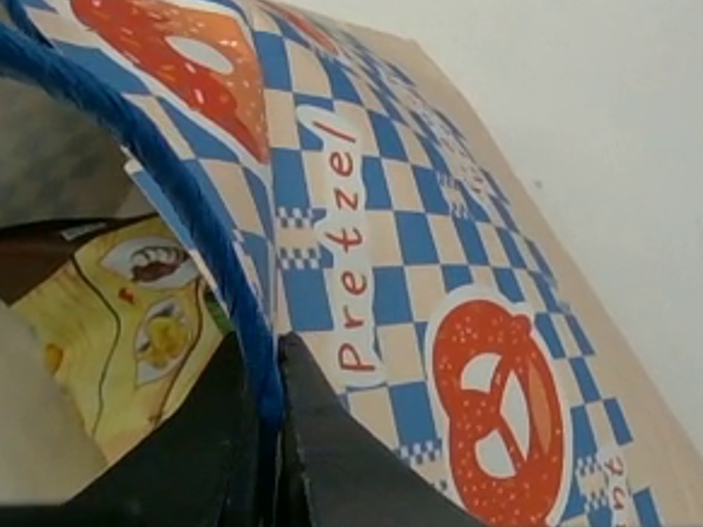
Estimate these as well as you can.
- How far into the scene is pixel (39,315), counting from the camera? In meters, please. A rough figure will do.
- 0.36 m
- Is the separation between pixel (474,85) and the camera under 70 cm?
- Yes
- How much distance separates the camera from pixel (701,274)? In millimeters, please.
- 504 mm
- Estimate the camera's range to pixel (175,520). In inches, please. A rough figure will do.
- 3 in
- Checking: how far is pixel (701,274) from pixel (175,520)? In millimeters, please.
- 469 mm
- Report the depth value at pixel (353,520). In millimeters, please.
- 77 mm
